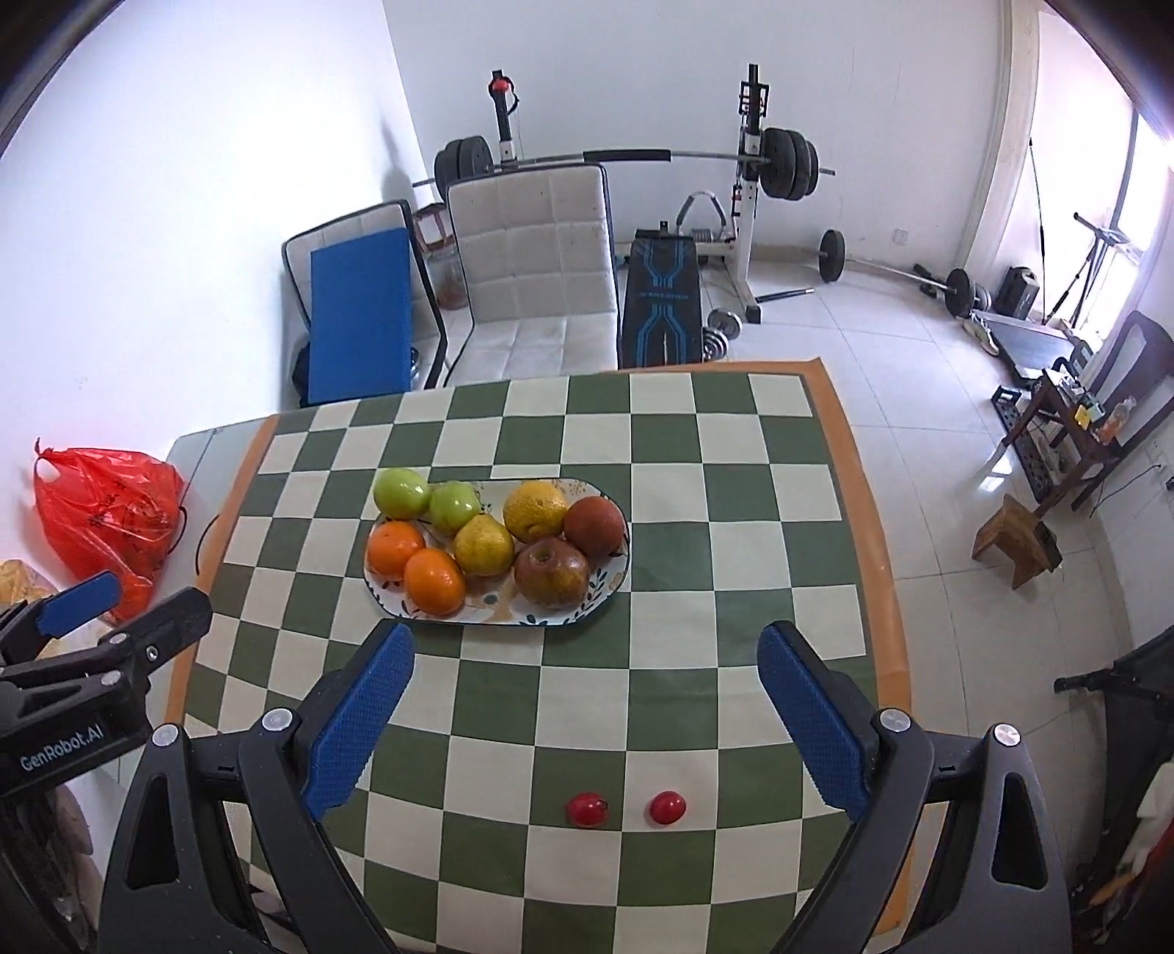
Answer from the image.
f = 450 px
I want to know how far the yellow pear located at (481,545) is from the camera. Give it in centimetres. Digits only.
38.6
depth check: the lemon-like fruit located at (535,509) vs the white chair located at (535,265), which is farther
white chair
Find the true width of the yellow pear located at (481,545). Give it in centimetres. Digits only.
5.4
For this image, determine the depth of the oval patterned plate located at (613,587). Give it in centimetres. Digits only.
39.0
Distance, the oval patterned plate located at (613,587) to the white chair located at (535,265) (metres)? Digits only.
0.925
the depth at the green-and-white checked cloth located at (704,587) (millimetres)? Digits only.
408
